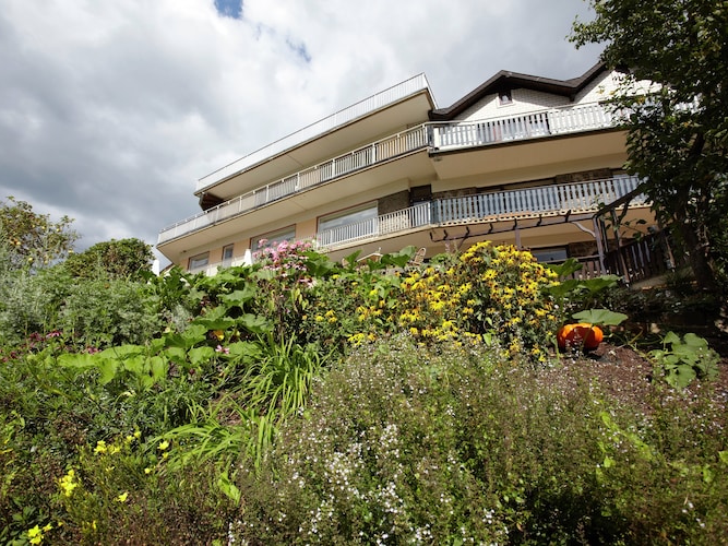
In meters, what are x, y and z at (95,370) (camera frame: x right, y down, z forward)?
(-1.98, 0.72, 2.69)

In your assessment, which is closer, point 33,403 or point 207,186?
point 33,403

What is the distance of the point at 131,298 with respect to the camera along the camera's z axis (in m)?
4.10

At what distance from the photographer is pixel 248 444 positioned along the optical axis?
221cm

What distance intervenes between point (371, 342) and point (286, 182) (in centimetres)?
1434

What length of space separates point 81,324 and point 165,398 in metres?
2.29

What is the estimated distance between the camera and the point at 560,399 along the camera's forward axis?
196 centimetres

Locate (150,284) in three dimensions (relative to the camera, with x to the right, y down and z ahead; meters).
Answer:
(-2.96, 0.16, 5.06)

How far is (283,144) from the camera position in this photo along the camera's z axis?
18.0 metres

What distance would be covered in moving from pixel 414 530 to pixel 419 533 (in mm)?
99

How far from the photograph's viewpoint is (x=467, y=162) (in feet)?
41.0

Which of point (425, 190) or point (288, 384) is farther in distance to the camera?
point (425, 190)

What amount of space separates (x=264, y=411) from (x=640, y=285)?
551 cm

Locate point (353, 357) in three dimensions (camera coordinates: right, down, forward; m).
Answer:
(-0.08, 0.66, 2.84)

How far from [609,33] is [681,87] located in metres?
2.21

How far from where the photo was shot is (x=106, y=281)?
15.8ft

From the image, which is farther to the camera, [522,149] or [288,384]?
[522,149]

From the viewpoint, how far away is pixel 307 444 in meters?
1.87

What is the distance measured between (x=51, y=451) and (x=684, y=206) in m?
5.80

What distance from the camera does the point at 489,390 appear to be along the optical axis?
78.4 inches

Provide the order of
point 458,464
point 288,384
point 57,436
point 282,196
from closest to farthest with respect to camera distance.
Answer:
point 458,464 < point 57,436 < point 288,384 < point 282,196

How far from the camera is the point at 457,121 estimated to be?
13626 millimetres

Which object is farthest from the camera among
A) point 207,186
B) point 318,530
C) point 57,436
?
point 207,186
